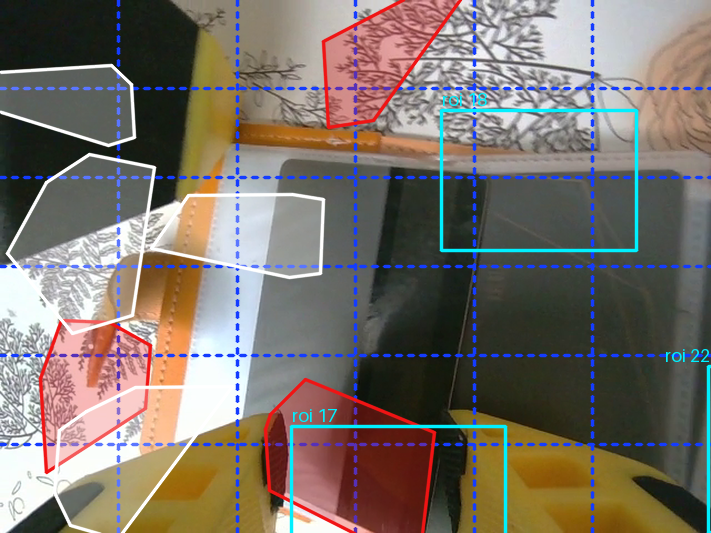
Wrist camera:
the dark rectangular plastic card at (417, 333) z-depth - 10.2 cm
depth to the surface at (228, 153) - 12.8 cm
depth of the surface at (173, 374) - 13.6 cm
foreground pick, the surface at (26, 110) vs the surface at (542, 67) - The surface at (26, 110)
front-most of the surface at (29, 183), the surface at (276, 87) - The surface at (29, 183)
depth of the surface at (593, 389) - 8.8 cm
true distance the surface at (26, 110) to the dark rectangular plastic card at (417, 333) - 8.5 cm
